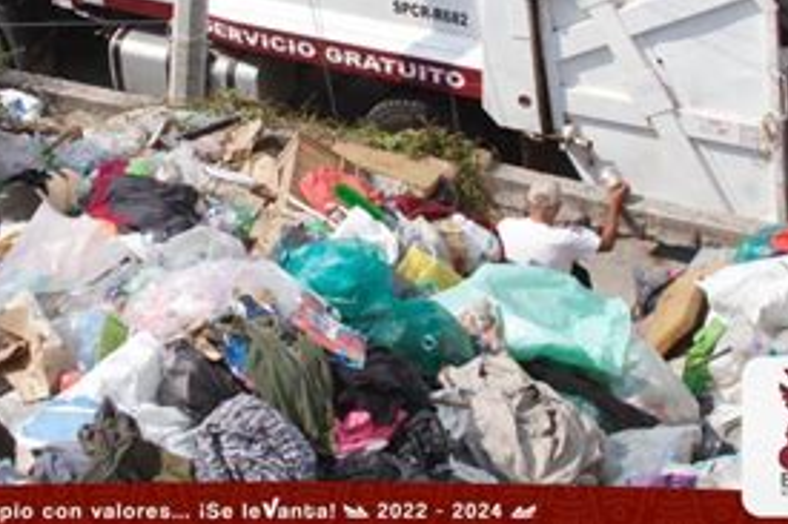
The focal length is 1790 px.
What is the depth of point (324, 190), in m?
8.961
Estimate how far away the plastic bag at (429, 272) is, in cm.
823.4
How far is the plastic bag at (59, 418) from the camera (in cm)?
687.5
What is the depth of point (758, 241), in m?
8.445
